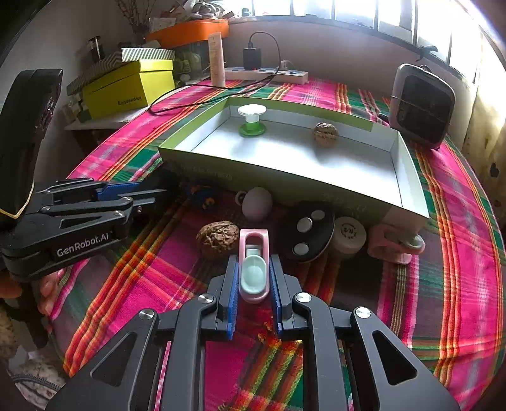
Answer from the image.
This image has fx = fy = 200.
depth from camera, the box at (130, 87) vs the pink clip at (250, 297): farther
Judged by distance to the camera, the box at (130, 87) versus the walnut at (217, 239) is farther.
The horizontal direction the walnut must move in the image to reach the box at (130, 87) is left.
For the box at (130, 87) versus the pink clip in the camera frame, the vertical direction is up.
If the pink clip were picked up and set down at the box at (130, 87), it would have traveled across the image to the left.
